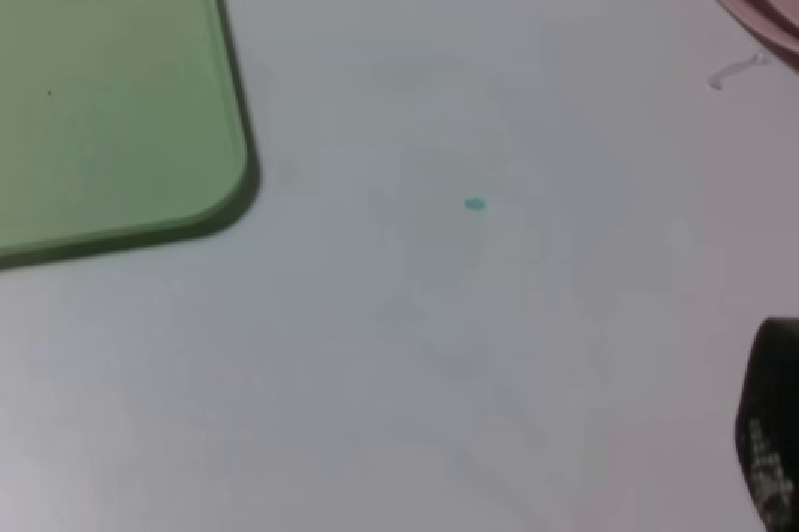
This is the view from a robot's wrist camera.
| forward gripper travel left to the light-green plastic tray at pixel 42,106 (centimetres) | 30.4 |
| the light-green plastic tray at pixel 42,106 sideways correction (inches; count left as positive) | 5.3 |
